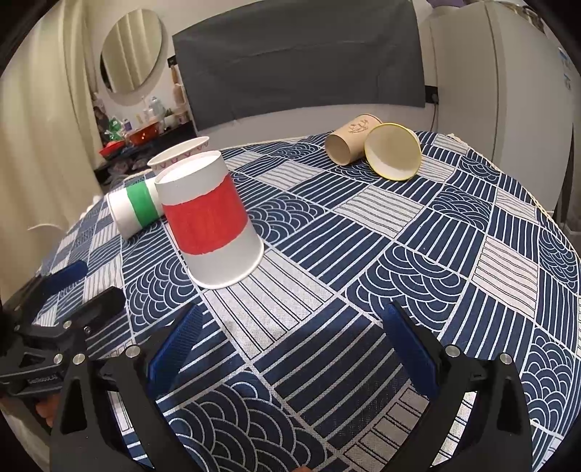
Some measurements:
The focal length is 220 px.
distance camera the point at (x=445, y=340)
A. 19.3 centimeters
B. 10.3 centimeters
B
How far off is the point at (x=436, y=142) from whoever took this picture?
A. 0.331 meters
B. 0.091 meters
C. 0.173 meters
A
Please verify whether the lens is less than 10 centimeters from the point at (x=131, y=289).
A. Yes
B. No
B
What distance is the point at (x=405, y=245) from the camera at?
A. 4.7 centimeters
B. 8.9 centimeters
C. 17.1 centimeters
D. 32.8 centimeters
C
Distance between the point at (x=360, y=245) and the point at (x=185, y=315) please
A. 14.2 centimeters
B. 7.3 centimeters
A
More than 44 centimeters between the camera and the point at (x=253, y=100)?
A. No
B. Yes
B
